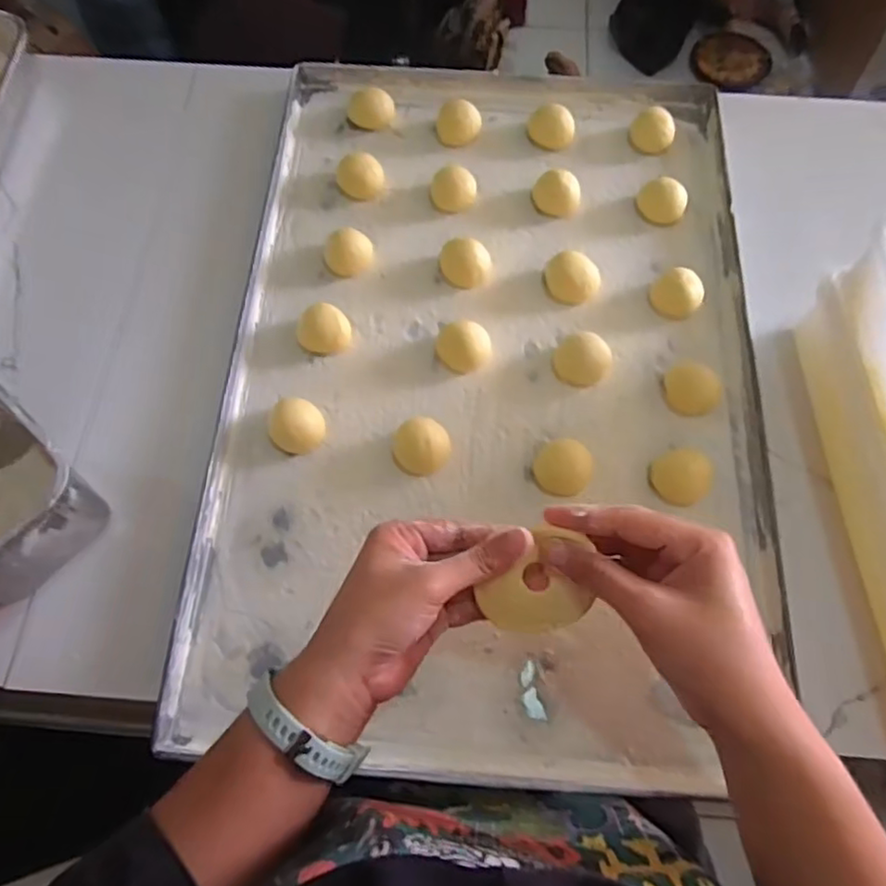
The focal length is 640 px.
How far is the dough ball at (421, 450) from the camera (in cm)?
48.6
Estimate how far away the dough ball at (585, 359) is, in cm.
51.5
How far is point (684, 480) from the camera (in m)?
0.464
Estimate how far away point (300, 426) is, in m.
0.475
